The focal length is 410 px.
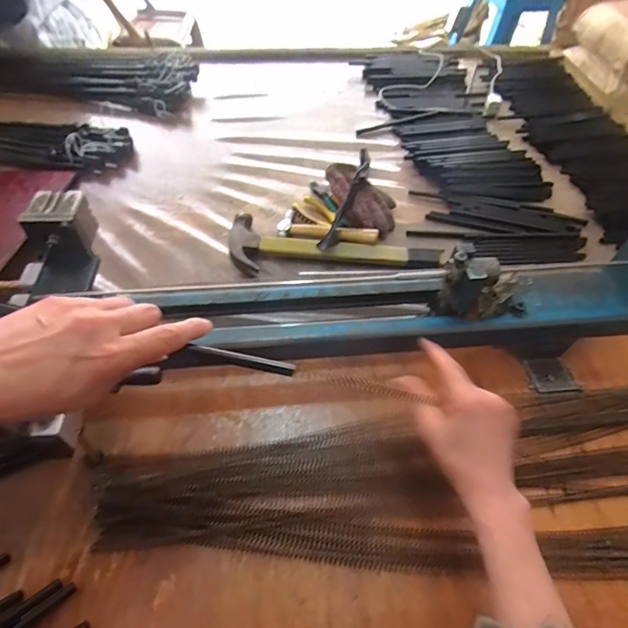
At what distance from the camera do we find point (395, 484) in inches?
17.22

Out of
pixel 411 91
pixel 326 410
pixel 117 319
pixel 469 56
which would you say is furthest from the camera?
pixel 469 56

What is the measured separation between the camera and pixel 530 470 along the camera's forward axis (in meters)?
0.448

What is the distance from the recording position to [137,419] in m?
0.481

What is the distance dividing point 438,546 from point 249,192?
0.619 metres

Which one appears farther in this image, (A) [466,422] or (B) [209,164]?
(B) [209,164]

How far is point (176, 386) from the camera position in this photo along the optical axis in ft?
1.633

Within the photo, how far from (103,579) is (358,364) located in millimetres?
344

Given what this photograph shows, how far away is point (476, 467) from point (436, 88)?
944mm

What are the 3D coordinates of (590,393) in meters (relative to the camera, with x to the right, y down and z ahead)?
(0.343, 0.098, 0.509)

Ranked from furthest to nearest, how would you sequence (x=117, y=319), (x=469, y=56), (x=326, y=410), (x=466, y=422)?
(x=469, y=56) > (x=326, y=410) > (x=466, y=422) > (x=117, y=319)

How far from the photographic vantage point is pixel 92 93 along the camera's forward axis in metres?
0.966

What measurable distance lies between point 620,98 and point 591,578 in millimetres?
2151

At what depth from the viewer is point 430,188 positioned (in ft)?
2.549

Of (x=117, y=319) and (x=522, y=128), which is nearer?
(x=117, y=319)

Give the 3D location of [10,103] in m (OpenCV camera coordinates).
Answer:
(-0.691, -0.479, 0.933)

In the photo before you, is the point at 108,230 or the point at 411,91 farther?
the point at 411,91

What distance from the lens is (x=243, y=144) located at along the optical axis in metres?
0.862

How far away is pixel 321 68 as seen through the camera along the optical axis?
1.045m

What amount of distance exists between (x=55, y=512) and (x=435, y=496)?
1.259 feet

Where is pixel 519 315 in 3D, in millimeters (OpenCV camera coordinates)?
(236, 2, 470)

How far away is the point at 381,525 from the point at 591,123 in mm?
952

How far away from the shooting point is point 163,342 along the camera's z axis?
0.276 meters
